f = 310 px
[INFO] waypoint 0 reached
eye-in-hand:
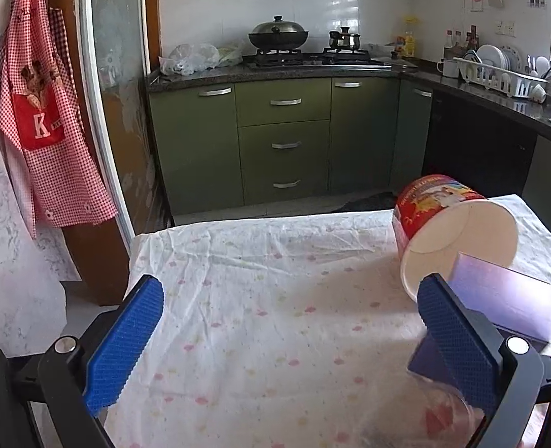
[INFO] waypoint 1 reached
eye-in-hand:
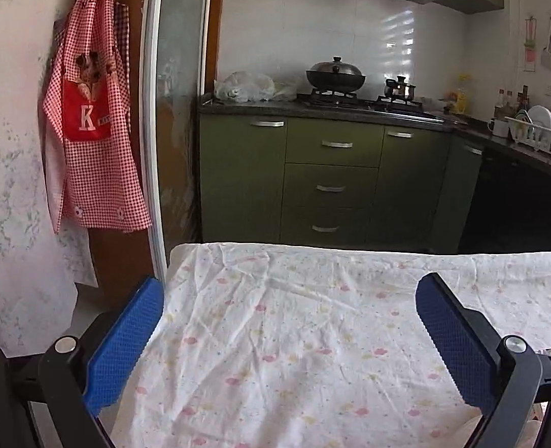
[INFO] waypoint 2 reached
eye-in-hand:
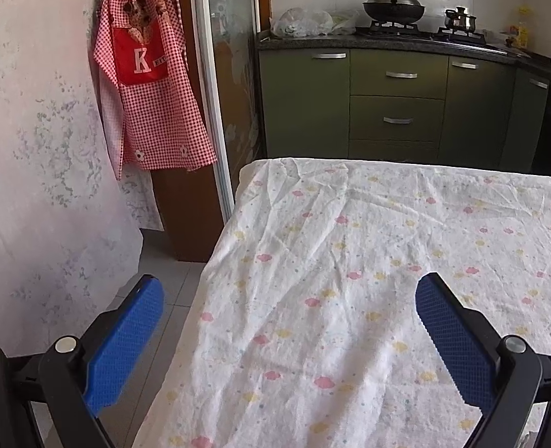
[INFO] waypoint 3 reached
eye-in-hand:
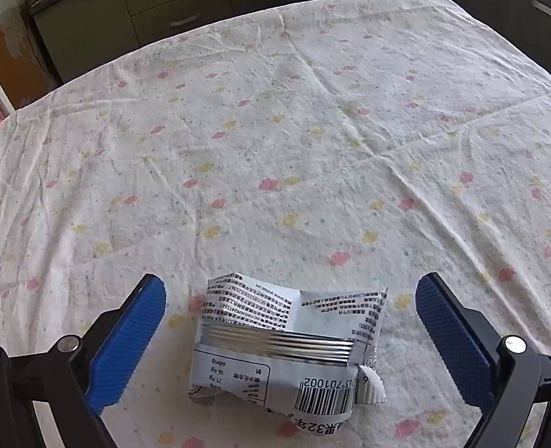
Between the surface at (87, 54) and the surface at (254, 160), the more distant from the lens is the surface at (87, 54).
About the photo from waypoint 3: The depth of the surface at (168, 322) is 137 mm.
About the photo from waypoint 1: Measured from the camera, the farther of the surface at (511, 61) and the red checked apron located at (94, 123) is the surface at (511, 61).
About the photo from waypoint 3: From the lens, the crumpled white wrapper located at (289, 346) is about 99 mm away.
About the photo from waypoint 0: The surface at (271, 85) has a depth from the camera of 1331 mm.
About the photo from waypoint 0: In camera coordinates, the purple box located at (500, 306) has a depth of 141 mm.
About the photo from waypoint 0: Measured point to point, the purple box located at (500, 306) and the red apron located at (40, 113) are 968 mm apart.
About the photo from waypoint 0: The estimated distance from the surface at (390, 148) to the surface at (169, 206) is 1250 mm.
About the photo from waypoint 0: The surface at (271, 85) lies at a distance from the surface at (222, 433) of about 1379 mm.
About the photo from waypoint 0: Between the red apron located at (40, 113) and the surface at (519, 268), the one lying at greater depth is the red apron located at (40, 113).
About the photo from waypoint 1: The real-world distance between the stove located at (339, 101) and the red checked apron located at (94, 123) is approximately 1231 mm.
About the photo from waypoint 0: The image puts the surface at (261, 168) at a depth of 1547 mm.
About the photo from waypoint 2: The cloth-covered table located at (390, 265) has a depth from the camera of 224 mm.
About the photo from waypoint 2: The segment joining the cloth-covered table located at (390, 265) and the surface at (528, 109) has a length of 1431 mm.
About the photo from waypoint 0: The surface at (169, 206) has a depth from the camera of 1571 mm.
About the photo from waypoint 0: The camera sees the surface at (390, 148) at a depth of 1630 mm.
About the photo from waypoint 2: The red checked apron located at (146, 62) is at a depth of 697 mm.
